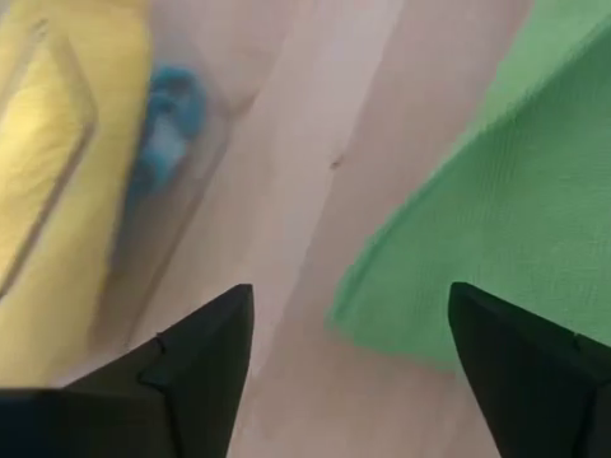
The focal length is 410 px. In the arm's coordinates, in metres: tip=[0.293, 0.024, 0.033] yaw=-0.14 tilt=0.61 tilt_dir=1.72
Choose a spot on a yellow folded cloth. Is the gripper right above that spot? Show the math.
Yellow folded cloth: pixel (0, 191)
Spot straight below the gripper: (368, 312)
Gap right in the picture: about -0.102 m
Gap up in the picture: about 0.033 m
Picture right, in the arm's axes = (cos(yaw), sin(yaw)) = (cos(-0.14), sin(-0.14)) = (0.990, -0.140)
Picture up, in the arm's axes = (-sin(yaw), cos(yaw)) = (0.140, 0.990)
Move = gap right * picture right + gap up * picture up = -0.102 * (0.990, -0.140) + 0.033 * (0.140, 0.990) = (-0.096, 0.047) m
Target = tip + move = (0.293, 0.024) + (-0.096, 0.047) = (0.197, 0.071) m
Length of the move = sqrt((-0.096)^2 + 0.047^2) = 0.107 m
Lined up (within 0.02 m)? 0.107 >= 0.02, so no
